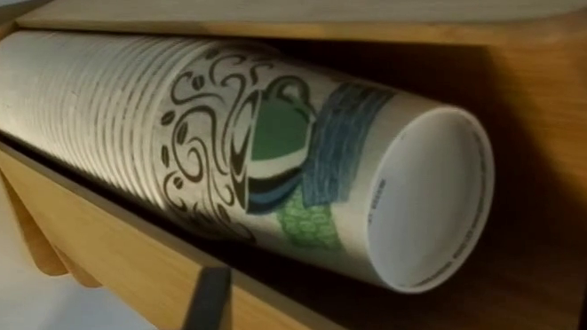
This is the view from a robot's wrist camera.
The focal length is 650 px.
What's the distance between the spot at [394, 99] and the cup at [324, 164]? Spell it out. Thirty millimetres.
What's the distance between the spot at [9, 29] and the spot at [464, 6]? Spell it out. Three hundred ninety-one millimetres.
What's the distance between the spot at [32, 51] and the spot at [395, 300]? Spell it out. Two hundred eighty-nine millimetres.
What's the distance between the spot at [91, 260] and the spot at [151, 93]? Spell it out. One hundred seventy-five millimetres.
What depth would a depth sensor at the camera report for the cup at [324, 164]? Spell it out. One hundred ninety-six millimetres.
